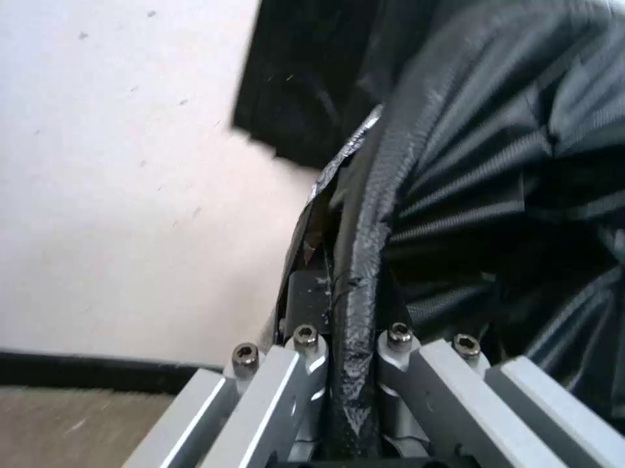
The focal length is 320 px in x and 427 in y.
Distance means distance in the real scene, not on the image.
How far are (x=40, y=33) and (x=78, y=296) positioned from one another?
27.2 cm

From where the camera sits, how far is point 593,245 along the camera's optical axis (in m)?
0.17

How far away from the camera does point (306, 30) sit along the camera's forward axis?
0.38 meters

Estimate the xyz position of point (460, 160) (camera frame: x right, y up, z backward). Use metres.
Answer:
(0.070, 0.027, -0.148)

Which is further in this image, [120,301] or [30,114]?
[120,301]

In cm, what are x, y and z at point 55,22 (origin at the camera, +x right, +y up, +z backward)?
(-26.8, 17.0, -33.1)

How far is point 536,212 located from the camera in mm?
172

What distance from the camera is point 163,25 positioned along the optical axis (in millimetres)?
355

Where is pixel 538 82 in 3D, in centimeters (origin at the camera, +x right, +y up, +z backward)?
(10.2, 5.2, -14.1)

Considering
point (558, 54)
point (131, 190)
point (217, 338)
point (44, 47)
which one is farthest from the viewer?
point (217, 338)

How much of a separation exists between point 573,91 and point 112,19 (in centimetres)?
40.9

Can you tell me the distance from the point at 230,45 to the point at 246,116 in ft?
0.22

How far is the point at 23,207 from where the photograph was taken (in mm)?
400

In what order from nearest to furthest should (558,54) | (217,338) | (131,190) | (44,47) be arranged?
1. (558,54)
2. (44,47)
3. (131,190)
4. (217,338)

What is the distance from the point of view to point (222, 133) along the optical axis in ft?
1.39

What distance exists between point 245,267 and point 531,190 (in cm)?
42.6

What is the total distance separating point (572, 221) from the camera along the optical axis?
0.546 ft

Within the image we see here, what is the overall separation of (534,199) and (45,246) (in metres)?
0.55

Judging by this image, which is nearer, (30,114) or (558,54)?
(558,54)

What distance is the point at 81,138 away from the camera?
0.38 m

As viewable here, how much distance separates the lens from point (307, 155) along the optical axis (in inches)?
17.98

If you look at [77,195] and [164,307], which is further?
[164,307]

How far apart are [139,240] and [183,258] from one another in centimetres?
6.4
